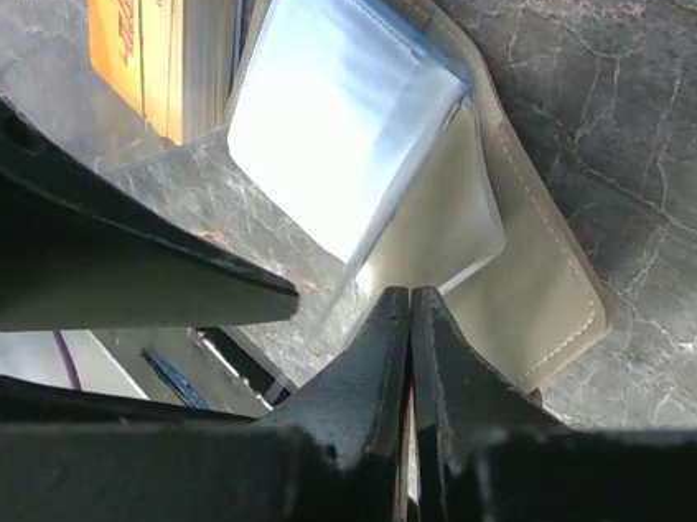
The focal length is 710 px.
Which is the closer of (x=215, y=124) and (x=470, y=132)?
(x=470, y=132)

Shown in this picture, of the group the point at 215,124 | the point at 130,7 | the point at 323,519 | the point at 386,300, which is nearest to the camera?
the point at 323,519

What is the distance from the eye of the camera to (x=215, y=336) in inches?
15.99

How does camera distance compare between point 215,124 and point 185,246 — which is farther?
point 215,124

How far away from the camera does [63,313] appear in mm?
180

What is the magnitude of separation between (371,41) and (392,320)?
0.104 meters

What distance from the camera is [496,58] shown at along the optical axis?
18.8cm

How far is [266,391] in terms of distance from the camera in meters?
0.387

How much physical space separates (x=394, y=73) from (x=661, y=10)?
0.244ft

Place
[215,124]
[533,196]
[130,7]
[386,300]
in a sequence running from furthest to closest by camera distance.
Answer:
[215,124], [130,7], [533,196], [386,300]

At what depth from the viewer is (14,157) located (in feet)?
0.464

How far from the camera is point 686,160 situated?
160 millimetres

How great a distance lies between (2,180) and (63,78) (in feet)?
0.987

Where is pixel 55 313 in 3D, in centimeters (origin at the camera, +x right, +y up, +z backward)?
(-7.0, -1.2, -18.0)

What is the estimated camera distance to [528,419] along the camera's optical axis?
0.082 m

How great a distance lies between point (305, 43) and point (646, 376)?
0.139 metres

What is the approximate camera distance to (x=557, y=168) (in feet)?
0.617

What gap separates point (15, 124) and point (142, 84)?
0.143m

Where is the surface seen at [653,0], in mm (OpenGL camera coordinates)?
(68, 58, -150)

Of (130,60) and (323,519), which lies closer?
(323,519)

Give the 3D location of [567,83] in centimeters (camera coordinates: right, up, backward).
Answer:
(5.6, 4.5, -17.5)

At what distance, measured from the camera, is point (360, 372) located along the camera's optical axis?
9.8 cm

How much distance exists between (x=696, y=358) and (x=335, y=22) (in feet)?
0.446
